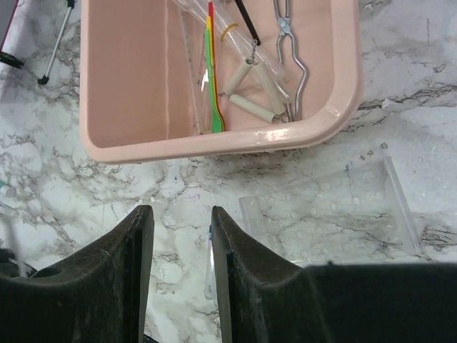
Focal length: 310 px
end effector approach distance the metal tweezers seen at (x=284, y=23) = 0.238 meters.
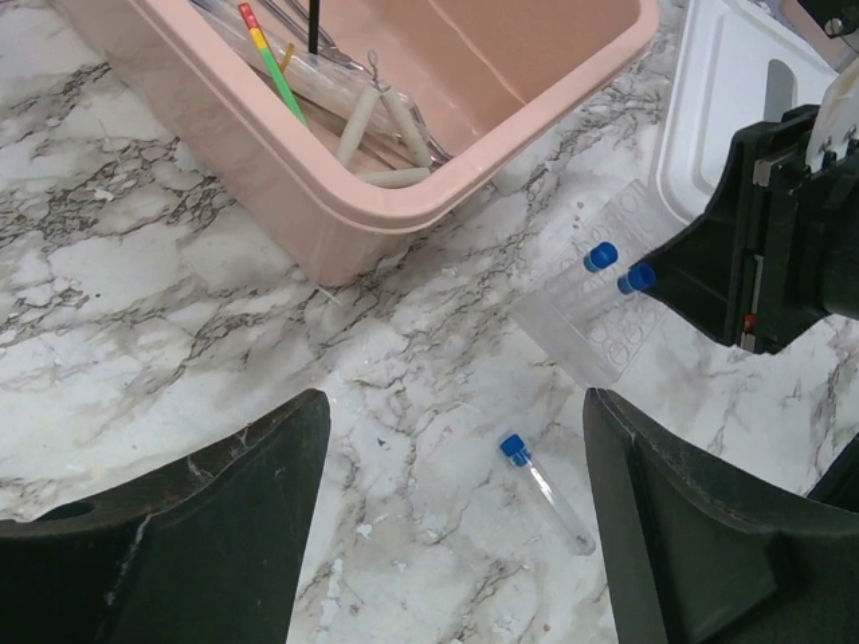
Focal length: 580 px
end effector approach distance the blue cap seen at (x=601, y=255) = 0.146 meters.
